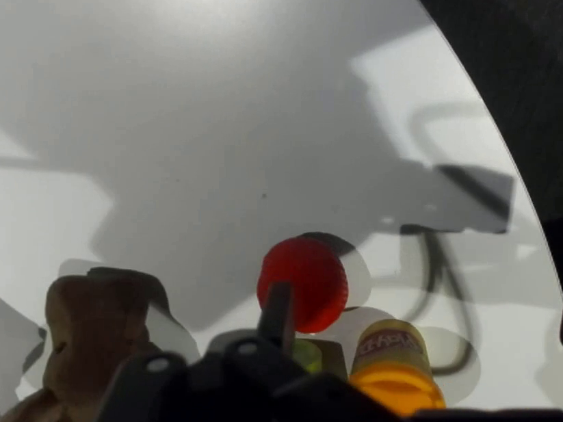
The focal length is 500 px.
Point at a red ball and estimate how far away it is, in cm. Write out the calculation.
Position in the image: (302, 262)
Opposite edges: (265, 256), (344, 309)
Size in pixels = √((344 − 265)² + (309 − 256)²) = 95 px
Actual size ≈ 4.4 cm
Distance from the camera = focal length × actual size ÷ size in pixels = 500 × 4.4 ÷ 95 = 23.2 cm
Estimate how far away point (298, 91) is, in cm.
23.2
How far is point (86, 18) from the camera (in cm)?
23.2
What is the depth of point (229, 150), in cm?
24.6
